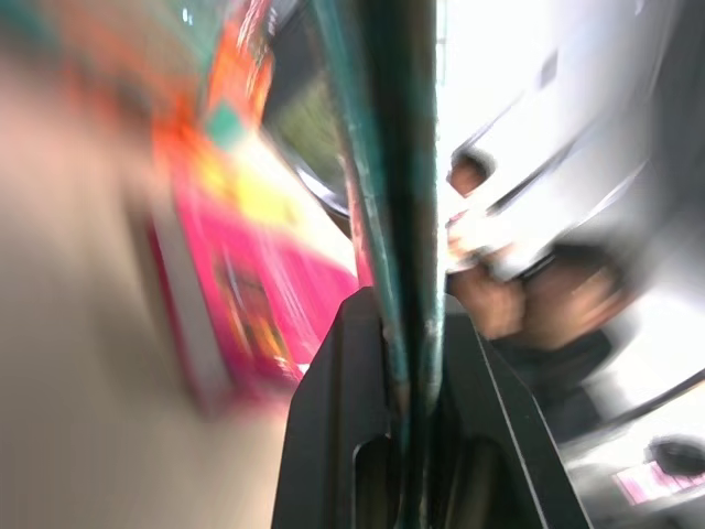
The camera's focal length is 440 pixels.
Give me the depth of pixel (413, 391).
64 mm.
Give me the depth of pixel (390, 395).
64 mm.
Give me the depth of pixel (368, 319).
73 mm.
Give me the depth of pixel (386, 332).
64 mm.
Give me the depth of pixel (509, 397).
62 mm.
